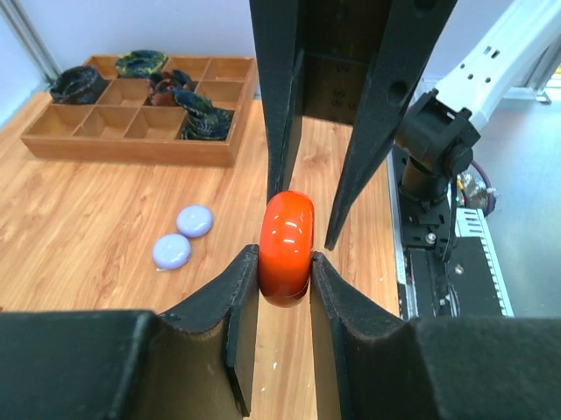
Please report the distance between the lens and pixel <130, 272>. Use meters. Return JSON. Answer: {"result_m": 0.443}
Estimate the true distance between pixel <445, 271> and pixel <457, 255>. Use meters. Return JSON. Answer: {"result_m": 0.032}
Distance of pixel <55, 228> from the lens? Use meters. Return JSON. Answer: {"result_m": 0.489}
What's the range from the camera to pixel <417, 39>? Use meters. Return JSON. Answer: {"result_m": 0.128}
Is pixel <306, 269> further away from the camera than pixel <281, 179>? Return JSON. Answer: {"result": false}
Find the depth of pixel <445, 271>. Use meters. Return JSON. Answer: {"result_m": 0.424}
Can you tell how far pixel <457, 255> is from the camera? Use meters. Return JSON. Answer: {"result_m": 0.438}
